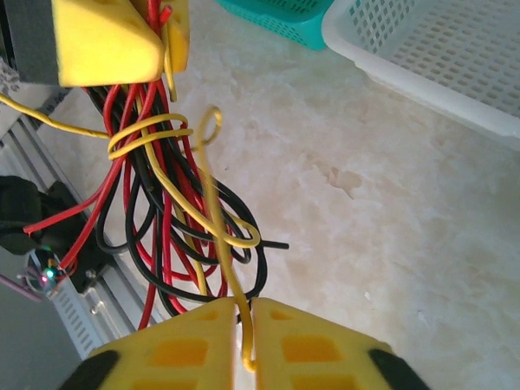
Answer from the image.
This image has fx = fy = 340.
[request] How much more forward travel do the fingers need to be level with the white basket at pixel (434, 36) (inches)? Answer in JSON.
[reply] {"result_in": 14}
[request] Tell me whether the white basket is left or right of the end effector. Answer in JSON.
[reply] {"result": "right"}
[request] Would the jaws have to travel up or down in the wrist-cam image to be aimed directly at the white basket? Answer in JSON.
[reply] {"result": "up"}
